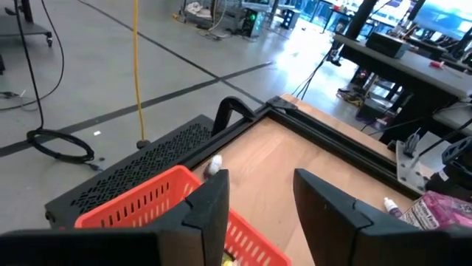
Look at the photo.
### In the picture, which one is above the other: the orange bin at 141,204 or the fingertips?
the fingertips

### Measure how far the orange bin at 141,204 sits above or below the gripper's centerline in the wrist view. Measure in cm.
8.7 cm down

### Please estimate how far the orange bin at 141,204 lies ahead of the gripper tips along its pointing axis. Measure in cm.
9.9 cm

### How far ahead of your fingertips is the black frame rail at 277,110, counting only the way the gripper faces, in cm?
42.0 cm

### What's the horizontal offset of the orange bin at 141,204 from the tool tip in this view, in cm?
10.5 cm to the left

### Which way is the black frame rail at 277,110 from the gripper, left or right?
right

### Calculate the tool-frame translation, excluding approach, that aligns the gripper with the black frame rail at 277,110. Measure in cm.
7.6 cm to the right and 7.3 cm down

